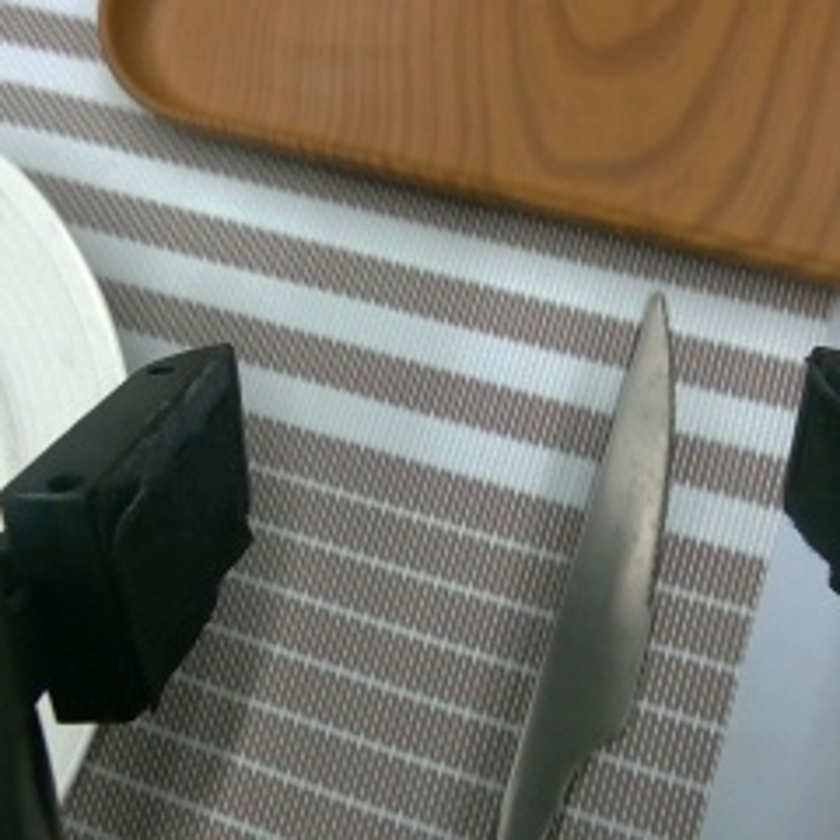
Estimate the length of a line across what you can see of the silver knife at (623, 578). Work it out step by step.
Actual size ≈ 1.8 cm
Endpoints: (573, 564), (653, 587)
Apparent size = √((653 − 573)² + (587 − 564)²) = 83 px
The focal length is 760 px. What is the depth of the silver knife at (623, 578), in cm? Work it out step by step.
Depth = focal length × actual size / apparent size = 760 × 1.8 / 83 = 16.5 cm
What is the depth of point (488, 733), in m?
0.167
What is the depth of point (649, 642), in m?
0.165
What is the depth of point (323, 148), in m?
0.182
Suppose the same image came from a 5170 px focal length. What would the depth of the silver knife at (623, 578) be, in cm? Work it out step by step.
Depth = focal length × actual size / apparent size = 5170 × 1.8 / 83 = 112.1 cm
